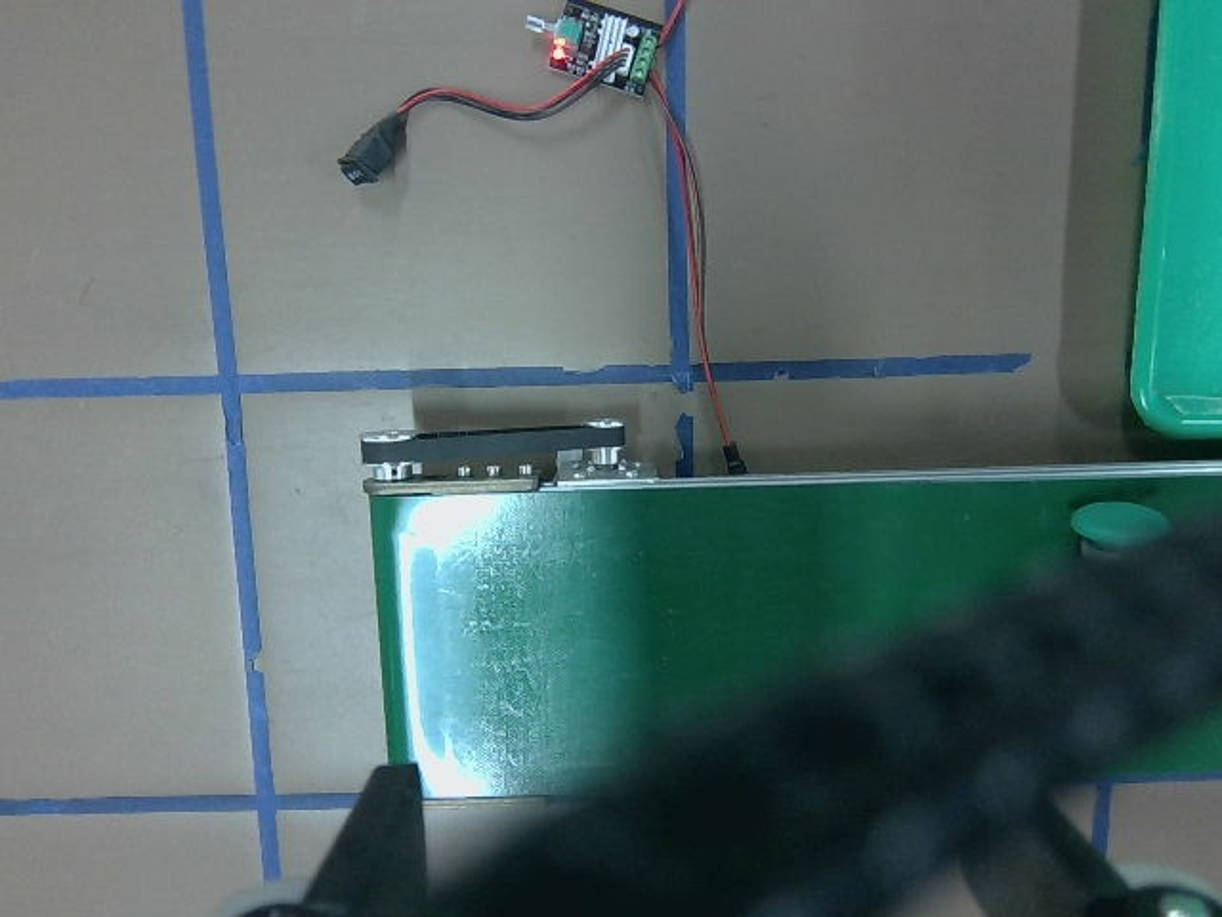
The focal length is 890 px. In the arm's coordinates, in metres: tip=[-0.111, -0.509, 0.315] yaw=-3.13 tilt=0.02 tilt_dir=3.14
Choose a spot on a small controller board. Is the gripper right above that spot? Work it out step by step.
Small controller board: at (592, 29)
Spot straight below the gripper: (636, 524)
Gap right in the picture ≈ -0.015 m
Gap up in the picture ≈ 0.238 m
Picture right, in the arm's axes = (cos(yaw), sin(yaw)) = (cos(-3.13), sin(-3.13)) = (-1.000, -0.012)
Picture up, in the arm's axes = (-sin(yaw), cos(yaw)) = (0.012, -1.000)
Move = gap right · picture right + gap up · picture up = -0.015 · (-1.000, -0.012) + 0.238 · (0.012, -1.000) = (0.018, -0.238) m
Goal = tip + move = (-0.111, -0.509) + (0.018, -0.238) = (-0.093, -0.747) m
Length of the move = √(0.018² + (-0.238)²) = 0.239 m
Lined up (within 0.02 m)? 0.239 ≥ 0.02, so no
